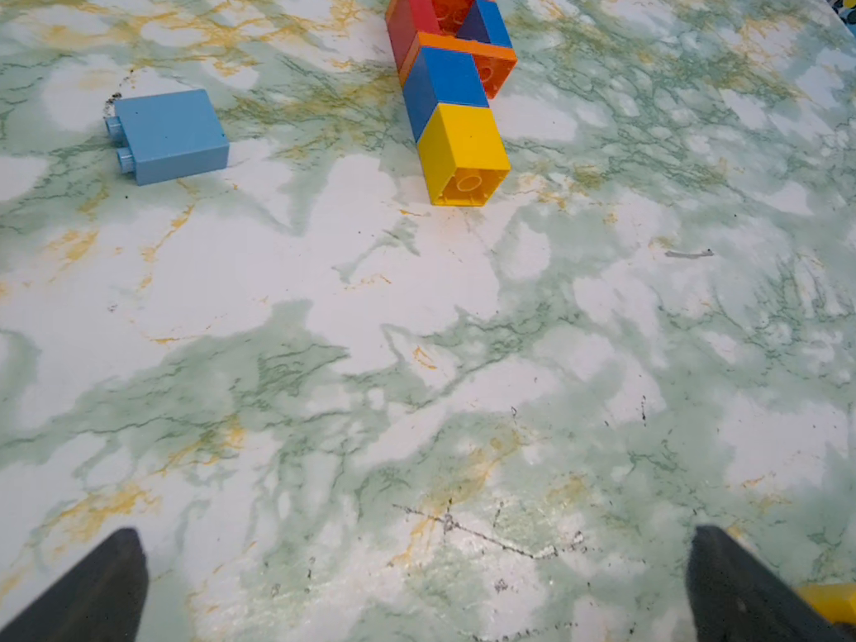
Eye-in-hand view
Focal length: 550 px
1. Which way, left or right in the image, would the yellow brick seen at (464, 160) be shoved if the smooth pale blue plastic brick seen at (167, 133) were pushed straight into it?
right
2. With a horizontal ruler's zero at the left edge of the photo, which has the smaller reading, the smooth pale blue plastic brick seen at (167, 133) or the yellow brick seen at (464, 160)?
the smooth pale blue plastic brick
